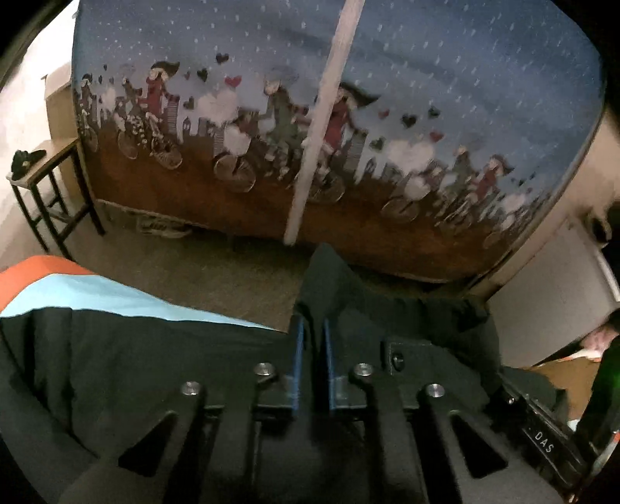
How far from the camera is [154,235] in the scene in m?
0.75

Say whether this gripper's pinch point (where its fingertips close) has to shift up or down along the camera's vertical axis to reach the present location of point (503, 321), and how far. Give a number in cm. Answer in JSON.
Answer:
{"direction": "down", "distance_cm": 23.3}

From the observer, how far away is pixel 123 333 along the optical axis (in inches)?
4.99

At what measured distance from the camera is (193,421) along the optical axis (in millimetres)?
51

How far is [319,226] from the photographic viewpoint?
56.7cm

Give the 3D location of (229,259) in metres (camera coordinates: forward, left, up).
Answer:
(0.775, 0.275, 0.007)

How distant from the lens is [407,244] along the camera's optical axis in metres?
0.59

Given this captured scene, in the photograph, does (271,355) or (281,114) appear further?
(281,114)

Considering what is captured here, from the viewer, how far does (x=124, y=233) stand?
0.72 meters

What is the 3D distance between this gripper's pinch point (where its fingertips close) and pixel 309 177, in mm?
383

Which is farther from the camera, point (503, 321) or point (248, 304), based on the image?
point (503, 321)

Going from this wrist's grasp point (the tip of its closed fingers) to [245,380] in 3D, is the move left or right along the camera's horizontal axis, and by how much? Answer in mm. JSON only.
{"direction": "left", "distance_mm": 21}

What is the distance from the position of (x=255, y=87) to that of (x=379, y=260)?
0.53 metres

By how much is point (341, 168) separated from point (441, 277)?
0.52 meters

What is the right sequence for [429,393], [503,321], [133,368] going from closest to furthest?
[429,393], [133,368], [503,321]

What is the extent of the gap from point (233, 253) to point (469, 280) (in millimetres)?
945

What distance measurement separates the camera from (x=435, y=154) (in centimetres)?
38.8

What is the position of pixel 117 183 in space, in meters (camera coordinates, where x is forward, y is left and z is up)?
(0.530, 0.597, 0.239)

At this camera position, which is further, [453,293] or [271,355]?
[453,293]

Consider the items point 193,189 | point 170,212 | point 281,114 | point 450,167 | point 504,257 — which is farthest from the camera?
point 504,257

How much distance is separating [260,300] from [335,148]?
0.50 meters

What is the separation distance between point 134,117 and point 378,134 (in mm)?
542

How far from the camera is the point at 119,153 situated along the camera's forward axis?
1.465 ft

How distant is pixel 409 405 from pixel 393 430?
1.6cm

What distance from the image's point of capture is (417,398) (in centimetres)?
6.5

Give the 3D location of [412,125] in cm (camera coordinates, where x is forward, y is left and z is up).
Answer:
(35.2, -18.3, 24.4)

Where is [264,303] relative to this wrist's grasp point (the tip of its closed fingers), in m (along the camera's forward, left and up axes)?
(0.585, 0.143, -0.095)
